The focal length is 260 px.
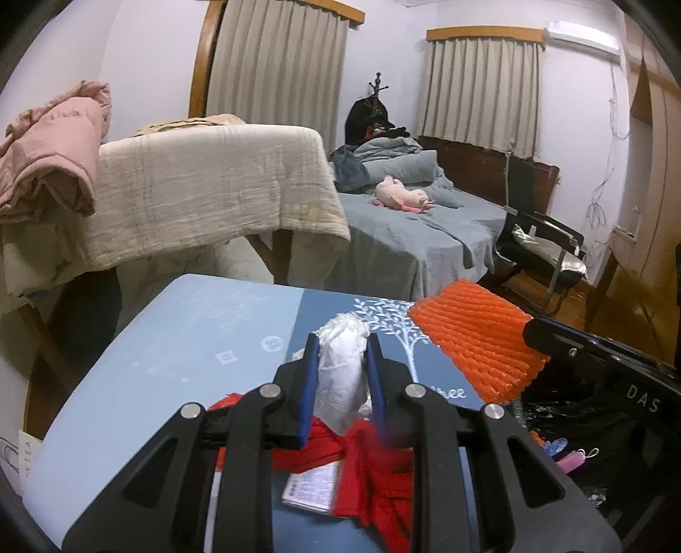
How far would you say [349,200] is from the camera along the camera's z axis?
136.2 cm

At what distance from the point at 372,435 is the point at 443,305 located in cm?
12.7

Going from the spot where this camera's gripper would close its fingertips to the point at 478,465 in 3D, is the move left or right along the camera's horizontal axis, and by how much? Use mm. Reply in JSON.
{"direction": "right", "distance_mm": 40}

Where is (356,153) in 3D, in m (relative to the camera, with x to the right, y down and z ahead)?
(0.098, -0.931, 1.777)

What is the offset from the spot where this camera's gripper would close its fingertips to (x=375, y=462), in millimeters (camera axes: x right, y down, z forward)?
(27, 113, 43)

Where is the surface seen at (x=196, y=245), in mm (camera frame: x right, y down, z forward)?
(-342, -79, 541)

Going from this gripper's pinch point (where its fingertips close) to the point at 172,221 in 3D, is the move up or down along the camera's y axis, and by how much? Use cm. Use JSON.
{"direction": "up", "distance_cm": 16.2}

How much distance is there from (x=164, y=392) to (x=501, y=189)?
287.9 cm

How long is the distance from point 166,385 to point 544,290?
2.45 meters

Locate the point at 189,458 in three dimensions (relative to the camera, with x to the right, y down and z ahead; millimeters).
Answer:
(-39, 46, 47)

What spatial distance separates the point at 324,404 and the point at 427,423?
0.06 metres

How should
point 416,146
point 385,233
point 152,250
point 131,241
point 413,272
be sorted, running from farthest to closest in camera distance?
point 416,146 > point 385,233 > point 413,272 > point 152,250 > point 131,241

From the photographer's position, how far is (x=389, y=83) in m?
2.66

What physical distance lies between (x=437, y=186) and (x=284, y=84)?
6.055 ft

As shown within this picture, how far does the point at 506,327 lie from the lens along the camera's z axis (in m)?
0.15

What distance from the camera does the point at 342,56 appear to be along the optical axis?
2.19 metres

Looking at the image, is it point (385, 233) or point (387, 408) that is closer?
point (387, 408)

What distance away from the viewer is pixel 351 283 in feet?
3.78

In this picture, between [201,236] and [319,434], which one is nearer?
[319,434]

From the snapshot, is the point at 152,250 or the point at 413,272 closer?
the point at 152,250

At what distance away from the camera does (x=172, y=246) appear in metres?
0.51

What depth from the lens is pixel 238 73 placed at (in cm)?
171.7

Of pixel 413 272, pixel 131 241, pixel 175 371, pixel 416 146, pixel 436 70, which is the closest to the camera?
pixel 175 371

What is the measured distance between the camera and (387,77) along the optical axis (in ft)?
8.54

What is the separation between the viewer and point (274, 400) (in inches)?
2.88

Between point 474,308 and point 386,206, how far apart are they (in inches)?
46.70

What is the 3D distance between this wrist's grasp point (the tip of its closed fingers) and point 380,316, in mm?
302
